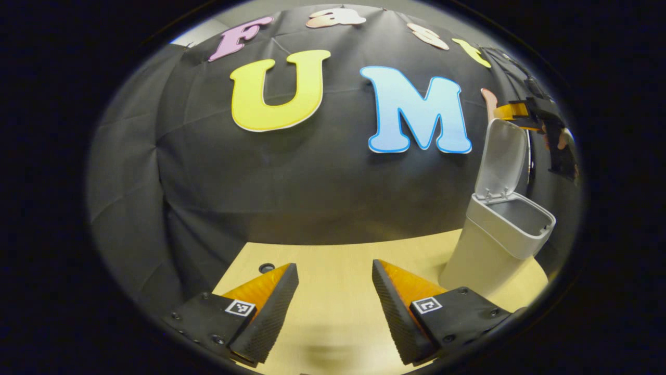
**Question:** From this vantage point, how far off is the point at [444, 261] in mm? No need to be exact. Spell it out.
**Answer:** four hundred thirty-two millimetres

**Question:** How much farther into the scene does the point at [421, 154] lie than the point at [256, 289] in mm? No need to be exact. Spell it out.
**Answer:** three hundred sixty-nine millimetres

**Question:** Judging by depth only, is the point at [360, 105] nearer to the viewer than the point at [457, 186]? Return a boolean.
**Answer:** true

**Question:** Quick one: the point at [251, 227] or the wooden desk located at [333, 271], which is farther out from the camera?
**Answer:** the point at [251, 227]

